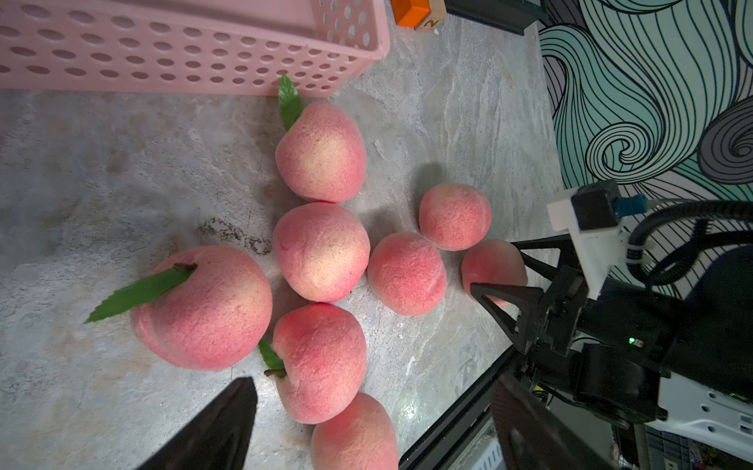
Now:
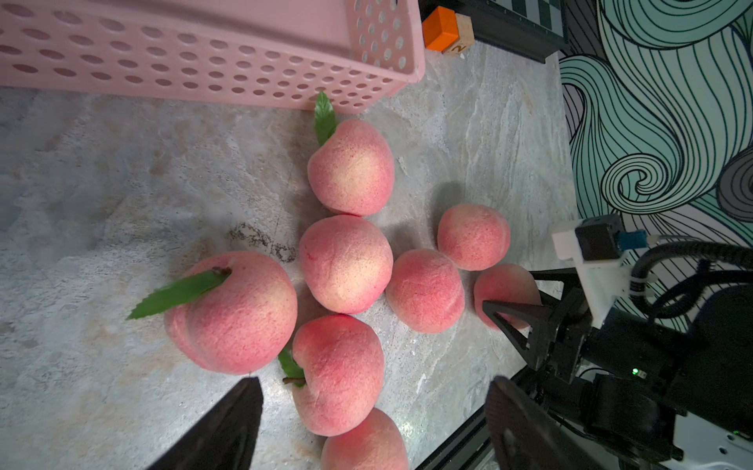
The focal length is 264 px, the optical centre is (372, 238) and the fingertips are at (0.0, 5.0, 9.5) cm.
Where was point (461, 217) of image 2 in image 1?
[440, 198]
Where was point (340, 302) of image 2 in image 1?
[316, 291]
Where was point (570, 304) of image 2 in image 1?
[561, 285]
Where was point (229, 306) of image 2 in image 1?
[194, 302]
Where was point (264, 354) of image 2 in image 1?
[237, 348]
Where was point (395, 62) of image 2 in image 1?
[359, 39]
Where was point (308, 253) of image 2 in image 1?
[281, 244]
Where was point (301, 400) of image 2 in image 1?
[283, 391]
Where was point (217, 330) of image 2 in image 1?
[182, 327]
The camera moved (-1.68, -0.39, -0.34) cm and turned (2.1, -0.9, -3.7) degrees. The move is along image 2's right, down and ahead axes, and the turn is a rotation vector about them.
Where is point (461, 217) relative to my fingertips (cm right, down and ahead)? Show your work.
Same point in image 1: (440, 198)
Lens distortion: small
With the camera's turn undone = (440, 198) rotated by (-2.1, 0.9, 3.7) degrees = (446, 212)
Shift in x = 446 - 461 = -15 px
Pixels from centre = 446 - 372 = 74 px
Depth = (focal length * move right - pixels from centre * move ahead) / shift = (264 * (-1.68) - 74 * (-0.34)) / (-15) = (-443.52 - (-25.16)) / (-15) = -418.36 / (-15) = 27.9 cm
Right of the camera = (x - centre x) * depth / focal length = (461 - 372) * 27.9 / 264 = 9.4 cm
Down from the camera = (y - centre y) * depth / focal length = (217 - 238) * 27.9 / 264 = -2.2 cm
Offset = (right, down, depth) - fingertips = (9.4, -2.2, 27.9) - (0.0, 5.0, 9.5) = (9.4, -7.2, 18.4) cm
Would closing now pinch that exact spot? no
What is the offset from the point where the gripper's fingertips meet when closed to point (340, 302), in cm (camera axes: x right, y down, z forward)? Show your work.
Same point in image 1: (316, 291)
Lens distortion: small
With the camera's turn undone = (316, 291) rotated by (-2.1, 0.9, 3.7) degrees = (316, 297)
Shift in x = 316 - 340 = -24 px
Pixels from centre = 316 - 372 = -56 px
Depth = (focal length * move right - pixels from centre * move ahead) / shift = (264 * (-1.68) - (-56) * (-0.34)) / (-24) = (-443.52 - 19.04) / (-24) = -462.56 / (-24) = 19.3 cm
Right of the camera ~ -2.3 cm
Down from the camera ~ 4.4 cm
Offset = (right, down, depth) - fingertips = (-2.3, 4.4, 19.3) - (0.0, 5.0, 9.5) = (-2.3, -0.6, 9.8) cm
Would closing now pinch that exact spot? no
